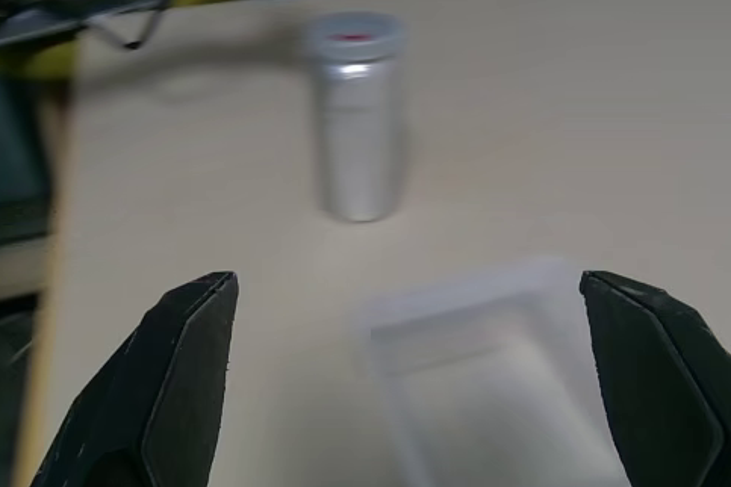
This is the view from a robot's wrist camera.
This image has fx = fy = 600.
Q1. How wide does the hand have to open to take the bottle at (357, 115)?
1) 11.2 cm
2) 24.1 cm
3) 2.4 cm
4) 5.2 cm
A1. 4

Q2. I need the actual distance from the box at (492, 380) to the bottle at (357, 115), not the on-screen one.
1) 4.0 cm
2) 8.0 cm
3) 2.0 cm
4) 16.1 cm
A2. 4

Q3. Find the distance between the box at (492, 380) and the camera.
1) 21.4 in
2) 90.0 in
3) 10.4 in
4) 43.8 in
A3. 3

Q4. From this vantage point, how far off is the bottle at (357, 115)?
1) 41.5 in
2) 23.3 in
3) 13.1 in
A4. 3

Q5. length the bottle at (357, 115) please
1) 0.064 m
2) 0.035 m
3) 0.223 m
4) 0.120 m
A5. 4

